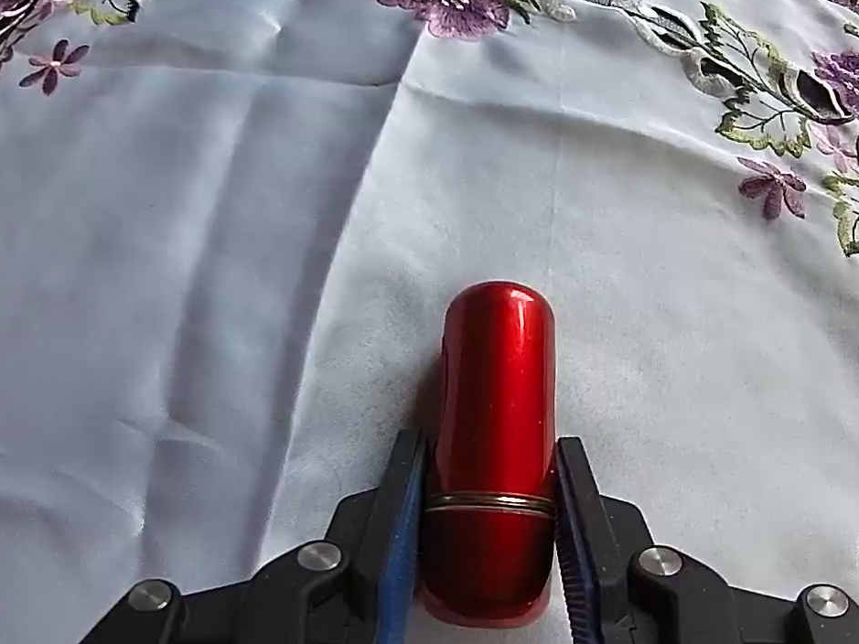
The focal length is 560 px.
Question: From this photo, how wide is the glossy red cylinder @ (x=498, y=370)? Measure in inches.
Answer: Roughly 1.0in.

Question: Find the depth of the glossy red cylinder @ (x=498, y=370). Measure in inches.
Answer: Roughly 4.4in.

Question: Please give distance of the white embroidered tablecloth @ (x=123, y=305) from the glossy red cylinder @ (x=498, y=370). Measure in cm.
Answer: Roughly 9.6cm.

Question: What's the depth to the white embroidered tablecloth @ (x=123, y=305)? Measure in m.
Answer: Roughly 0.122m.

